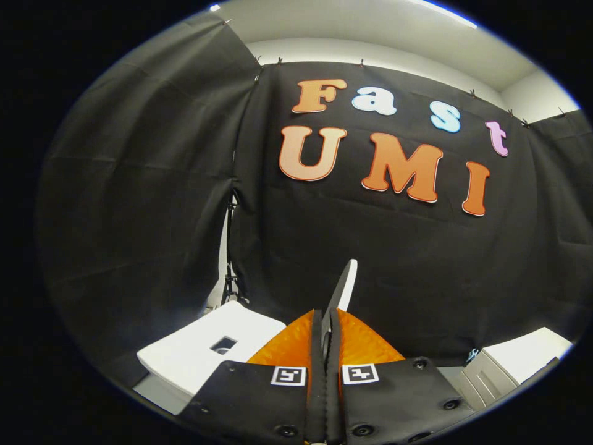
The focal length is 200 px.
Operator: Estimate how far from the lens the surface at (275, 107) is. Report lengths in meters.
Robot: Depth: 1.005 m.
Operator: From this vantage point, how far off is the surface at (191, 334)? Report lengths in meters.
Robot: Maybe 0.373 m.
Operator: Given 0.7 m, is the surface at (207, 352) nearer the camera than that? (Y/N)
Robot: Y
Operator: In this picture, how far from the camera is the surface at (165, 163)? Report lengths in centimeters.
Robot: Close to 68.5 cm.
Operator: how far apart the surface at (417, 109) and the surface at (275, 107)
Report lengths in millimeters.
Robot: Looks like 811 mm.
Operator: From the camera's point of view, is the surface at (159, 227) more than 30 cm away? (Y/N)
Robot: Y
